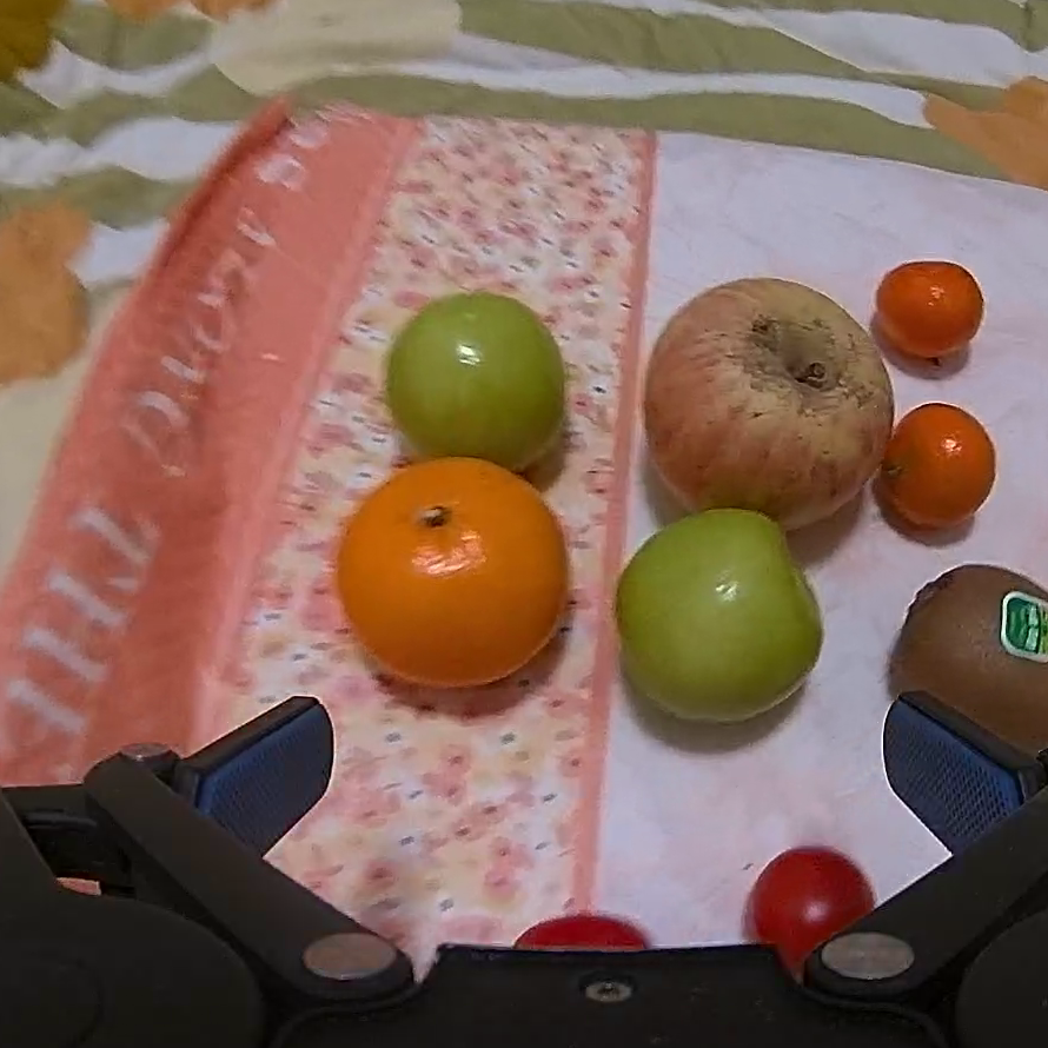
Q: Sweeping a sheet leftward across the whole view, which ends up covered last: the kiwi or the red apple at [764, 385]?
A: the red apple
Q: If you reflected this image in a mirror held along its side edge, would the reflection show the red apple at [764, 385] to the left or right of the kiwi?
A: right
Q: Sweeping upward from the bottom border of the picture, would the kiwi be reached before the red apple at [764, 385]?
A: yes
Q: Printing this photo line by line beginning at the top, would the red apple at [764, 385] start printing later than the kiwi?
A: no
